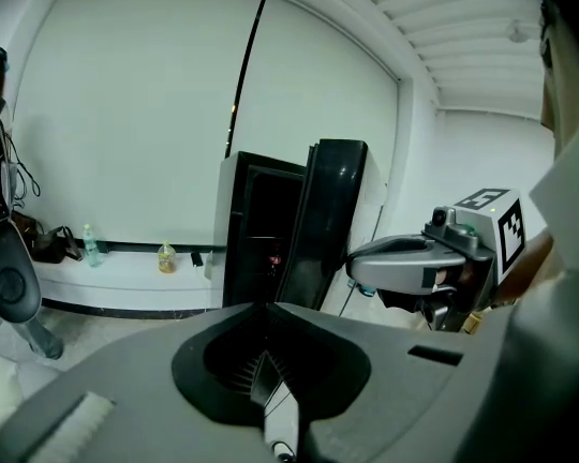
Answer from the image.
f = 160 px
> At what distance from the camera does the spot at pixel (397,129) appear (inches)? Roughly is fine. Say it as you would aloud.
sixty-one inches
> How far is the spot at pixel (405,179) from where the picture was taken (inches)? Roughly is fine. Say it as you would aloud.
sixty-four inches
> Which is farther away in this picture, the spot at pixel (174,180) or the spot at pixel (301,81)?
the spot at pixel (301,81)
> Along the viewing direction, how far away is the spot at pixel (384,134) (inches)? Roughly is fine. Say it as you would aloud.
fifty-nine inches
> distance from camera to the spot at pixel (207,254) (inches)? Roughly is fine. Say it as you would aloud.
forty-two inches
